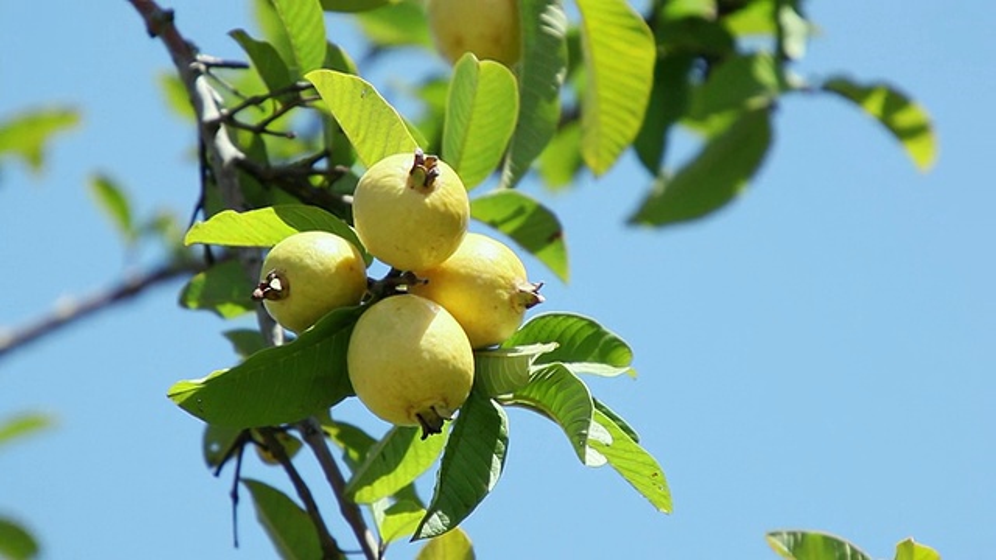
Input: Grasp planning: width of the guava fruit seen at x=410, y=363? Round it.
Output: 6cm
Input: What's the camera's distance to the green leaf seen at x=277, y=380? Round it.
Output: 89cm
